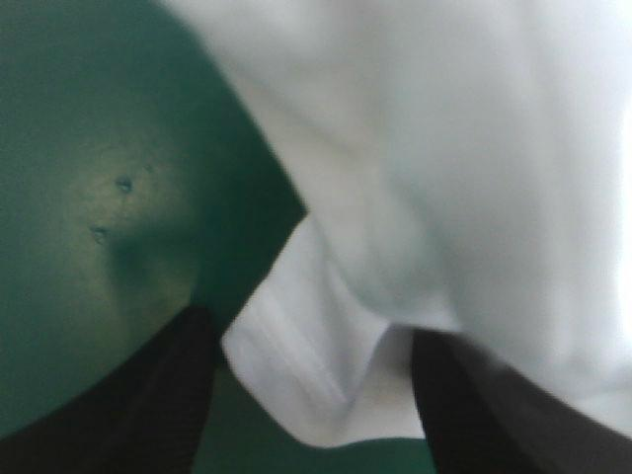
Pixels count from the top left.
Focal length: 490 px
| depth to the point at 133,112 | 10.5 cm |
| depth at the point at 18,202 | 11.1 cm |
| the point at 292,42 distance to camera | 9.9 cm |
| the point at 97,205 depth from viewpoint | 11.1 cm |
| the point at 119,178 z-depth | 10.9 cm |
| the point at 513,334 distance to camera | 12.1 cm |
| the point at 354,303 distance from viewpoint | 11.6 cm |
| direct distance the point at 513,334–the point at 292,42 | 8.6 cm |
